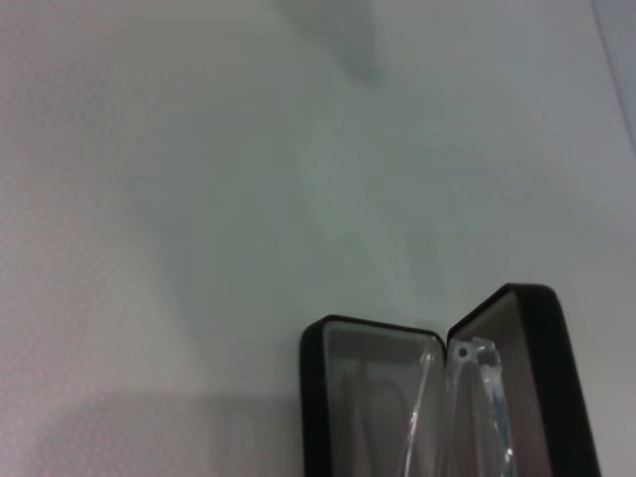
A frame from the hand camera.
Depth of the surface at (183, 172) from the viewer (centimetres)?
23.9 centimetres
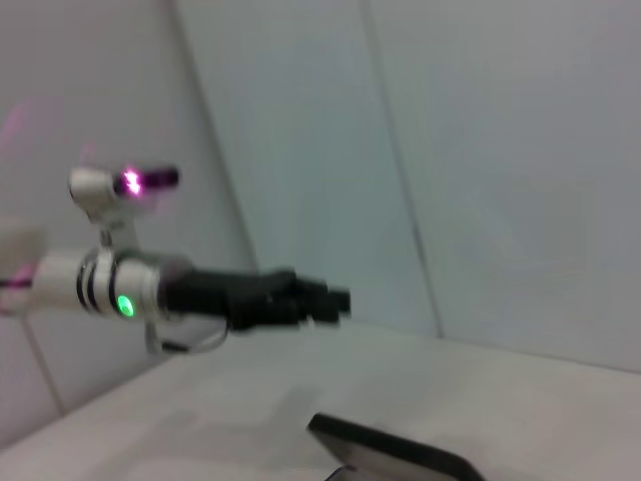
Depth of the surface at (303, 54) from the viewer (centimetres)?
77.5 centimetres
